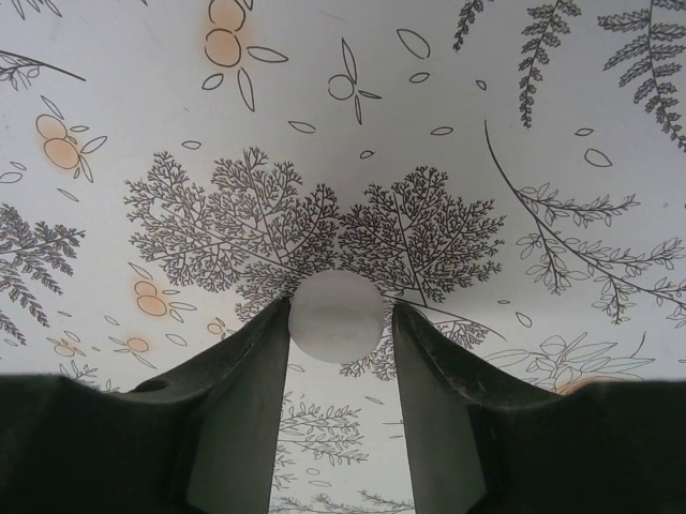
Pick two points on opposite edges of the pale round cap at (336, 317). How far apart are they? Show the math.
Real span ~ 3.2 cm
Opposite edges: (331, 362), (343, 271)
Span in the image = sqrt((343 - 331)**2 + (362 - 271)**2) = 92 px
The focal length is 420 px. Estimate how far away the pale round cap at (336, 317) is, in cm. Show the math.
Depth = focal length * real span / span in the image = 420 * 3.2 / 92 = 14.6 cm
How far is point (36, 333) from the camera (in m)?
0.170
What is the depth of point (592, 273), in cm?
13.5
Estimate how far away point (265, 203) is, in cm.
13.0
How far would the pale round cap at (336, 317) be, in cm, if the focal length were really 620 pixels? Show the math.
Depth = focal length * real span / span in the image = 620 * 3.2 / 92 = 21.6 cm
